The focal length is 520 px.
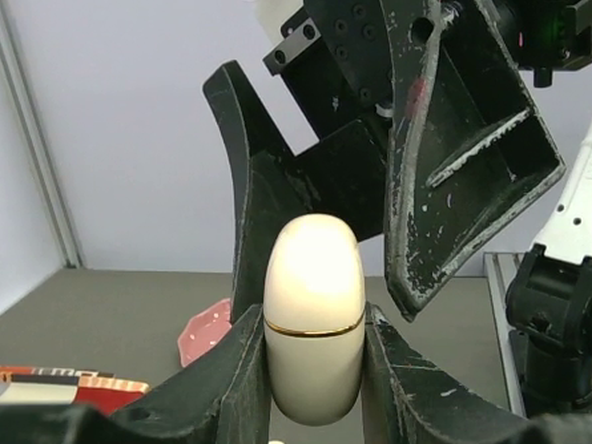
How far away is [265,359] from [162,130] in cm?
76.4

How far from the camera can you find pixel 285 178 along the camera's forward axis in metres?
0.228

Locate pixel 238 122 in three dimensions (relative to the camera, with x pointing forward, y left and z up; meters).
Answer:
(0.226, 0.024, 0.042)

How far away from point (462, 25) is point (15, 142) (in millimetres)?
860

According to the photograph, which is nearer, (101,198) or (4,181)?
(4,181)

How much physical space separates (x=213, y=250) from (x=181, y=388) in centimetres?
81.3

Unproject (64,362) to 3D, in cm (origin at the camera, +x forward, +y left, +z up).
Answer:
(65.0, 29.1, -17.7)

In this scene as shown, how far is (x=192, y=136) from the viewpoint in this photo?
821mm

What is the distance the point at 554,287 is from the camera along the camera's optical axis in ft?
1.425

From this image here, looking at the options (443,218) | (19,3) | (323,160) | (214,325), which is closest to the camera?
(443,218)

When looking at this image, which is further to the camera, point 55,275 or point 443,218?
point 55,275

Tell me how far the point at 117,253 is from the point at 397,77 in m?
0.871

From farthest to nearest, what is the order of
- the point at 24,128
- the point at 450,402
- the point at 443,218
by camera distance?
the point at 24,128 > the point at 443,218 > the point at 450,402

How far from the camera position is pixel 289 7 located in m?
0.226

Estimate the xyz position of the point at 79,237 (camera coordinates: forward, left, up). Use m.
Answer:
(0.957, 0.395, -0.029)

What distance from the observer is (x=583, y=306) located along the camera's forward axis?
41.3 cm

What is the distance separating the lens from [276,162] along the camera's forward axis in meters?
0.227

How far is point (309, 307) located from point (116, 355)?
60.7 cm

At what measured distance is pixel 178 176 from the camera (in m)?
0.854

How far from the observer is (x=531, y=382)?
487 millimetres

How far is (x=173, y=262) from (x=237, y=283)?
0.753 m

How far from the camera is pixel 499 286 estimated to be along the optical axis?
2.316ft

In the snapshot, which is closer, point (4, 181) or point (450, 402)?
point (450, 402)
